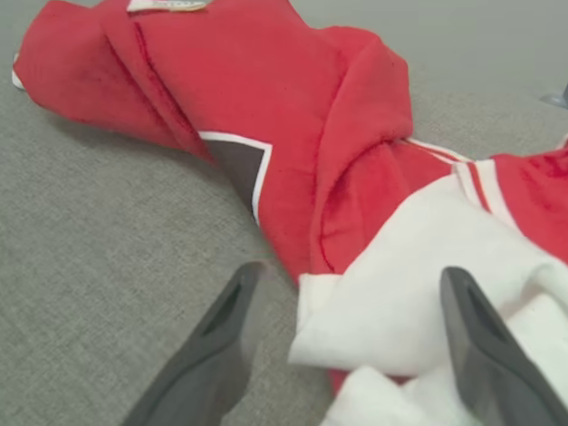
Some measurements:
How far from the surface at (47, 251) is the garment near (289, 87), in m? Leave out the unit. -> 0.119
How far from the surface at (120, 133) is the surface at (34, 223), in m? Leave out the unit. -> 0.057
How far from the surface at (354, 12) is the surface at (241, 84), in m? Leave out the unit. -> 0.578
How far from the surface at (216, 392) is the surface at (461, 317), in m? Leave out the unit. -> 0.049
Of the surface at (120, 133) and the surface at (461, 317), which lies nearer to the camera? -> surface at (461, 317)
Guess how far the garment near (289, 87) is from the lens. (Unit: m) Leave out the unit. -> 0.204
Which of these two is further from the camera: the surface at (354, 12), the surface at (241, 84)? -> surface at (354, 12)
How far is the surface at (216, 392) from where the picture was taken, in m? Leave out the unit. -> 0.077
